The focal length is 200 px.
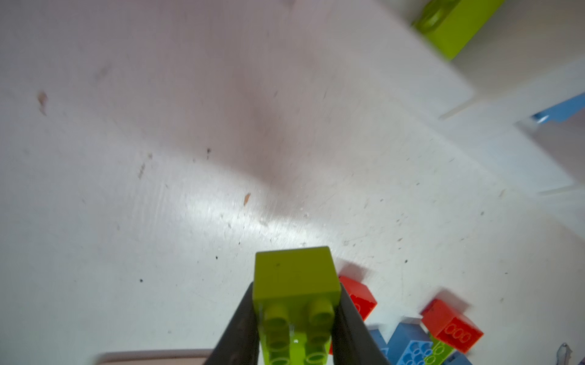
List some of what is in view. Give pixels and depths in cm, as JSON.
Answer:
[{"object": "lime green lego", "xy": [295, 278], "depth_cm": 7.2}]

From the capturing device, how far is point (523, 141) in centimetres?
13.0

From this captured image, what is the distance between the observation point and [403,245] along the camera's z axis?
19.7 cm

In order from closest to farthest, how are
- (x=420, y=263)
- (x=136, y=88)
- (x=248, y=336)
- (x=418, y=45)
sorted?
1. (x=248, y=336)
2. (x=418, y=45)
3. (x=136, y=88)
4. (x=420, y=263)

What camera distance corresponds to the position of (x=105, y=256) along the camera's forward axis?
0.144m

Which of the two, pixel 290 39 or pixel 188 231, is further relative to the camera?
pixel 188 231

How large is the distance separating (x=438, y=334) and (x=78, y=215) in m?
0.327

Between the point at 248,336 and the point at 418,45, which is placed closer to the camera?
the point at 248,336

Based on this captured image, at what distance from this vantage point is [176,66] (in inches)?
4.70

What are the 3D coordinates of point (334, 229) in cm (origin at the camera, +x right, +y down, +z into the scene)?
(3.5, 4.0, 17.6)

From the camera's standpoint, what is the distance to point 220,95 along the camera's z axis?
128 millimetres

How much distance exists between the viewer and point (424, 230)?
0.644 feet

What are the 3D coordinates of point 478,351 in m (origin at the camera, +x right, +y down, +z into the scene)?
(0.257, 0.225, 0.285)

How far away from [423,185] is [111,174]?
0.771 ft

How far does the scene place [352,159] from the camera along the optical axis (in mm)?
159

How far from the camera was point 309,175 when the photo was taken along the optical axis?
15.6 cm

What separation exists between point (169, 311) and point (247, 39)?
0.658 feet

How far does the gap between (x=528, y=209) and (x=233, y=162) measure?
304 millimetres
